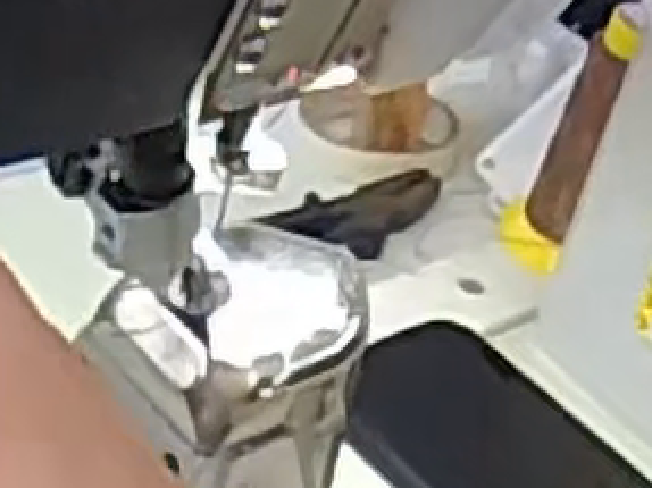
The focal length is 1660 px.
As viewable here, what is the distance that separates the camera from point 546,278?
719mm

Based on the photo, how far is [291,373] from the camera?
39.1cm

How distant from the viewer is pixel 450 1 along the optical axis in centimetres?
34.4

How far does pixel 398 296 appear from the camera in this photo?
0.695m

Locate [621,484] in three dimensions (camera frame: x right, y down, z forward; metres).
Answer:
(0.110, 0.090, 0.619)

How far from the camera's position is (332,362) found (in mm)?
397

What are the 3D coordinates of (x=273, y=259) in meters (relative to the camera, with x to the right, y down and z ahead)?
(-0.013, 0.004, 0.414)

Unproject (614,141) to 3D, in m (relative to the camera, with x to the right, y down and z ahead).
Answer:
(0.111, -0.039, 0.643)

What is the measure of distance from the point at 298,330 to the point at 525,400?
0.250 m

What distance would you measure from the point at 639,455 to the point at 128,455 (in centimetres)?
42.6

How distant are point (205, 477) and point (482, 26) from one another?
0.123m

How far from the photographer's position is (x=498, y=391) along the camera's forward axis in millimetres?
647

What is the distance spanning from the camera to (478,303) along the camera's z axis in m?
0.706

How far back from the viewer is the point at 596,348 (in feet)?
2.229

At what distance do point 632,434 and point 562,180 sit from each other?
12.6 centimetres

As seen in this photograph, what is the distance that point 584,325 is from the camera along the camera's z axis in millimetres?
688

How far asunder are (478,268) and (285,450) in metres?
0.344
